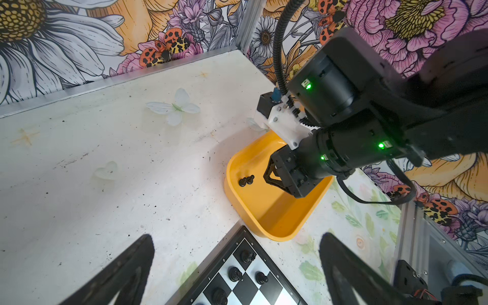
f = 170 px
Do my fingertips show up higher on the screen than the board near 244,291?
yes

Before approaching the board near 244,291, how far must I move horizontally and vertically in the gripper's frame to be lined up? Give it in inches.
right: 0.5 in and down: 8.6 in

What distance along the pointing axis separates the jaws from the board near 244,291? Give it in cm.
8.2 cm

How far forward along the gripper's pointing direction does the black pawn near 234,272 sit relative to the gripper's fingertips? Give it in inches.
3.7 in

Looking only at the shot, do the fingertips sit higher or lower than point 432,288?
higher

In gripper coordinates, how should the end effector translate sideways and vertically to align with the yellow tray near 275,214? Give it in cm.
right: 8.1 cm and down: 19.0 cm

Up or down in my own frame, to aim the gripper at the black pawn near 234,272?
down

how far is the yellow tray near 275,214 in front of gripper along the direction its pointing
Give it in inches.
7.8 in

